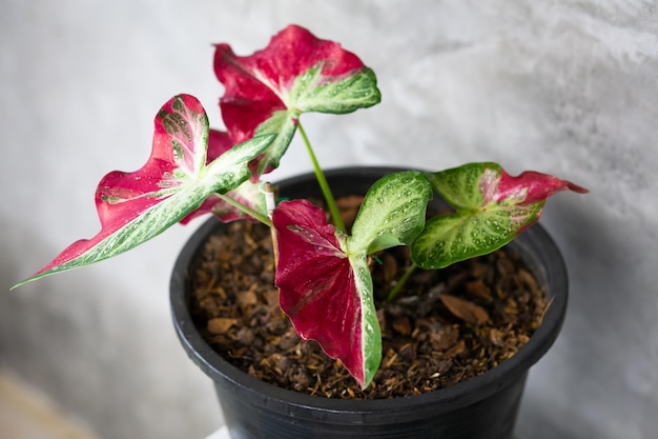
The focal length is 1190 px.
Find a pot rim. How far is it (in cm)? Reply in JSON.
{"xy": [378, 406], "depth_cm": 50.7}
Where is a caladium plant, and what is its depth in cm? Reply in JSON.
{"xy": [301, 223], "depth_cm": 51.2}
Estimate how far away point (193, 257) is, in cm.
61.5
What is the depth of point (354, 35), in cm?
68.6
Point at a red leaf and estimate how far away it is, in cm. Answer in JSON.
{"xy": [319, 284], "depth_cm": 50.9}
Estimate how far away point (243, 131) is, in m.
0.58
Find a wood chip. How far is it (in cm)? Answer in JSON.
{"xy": [465, 310], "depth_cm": 59.7}
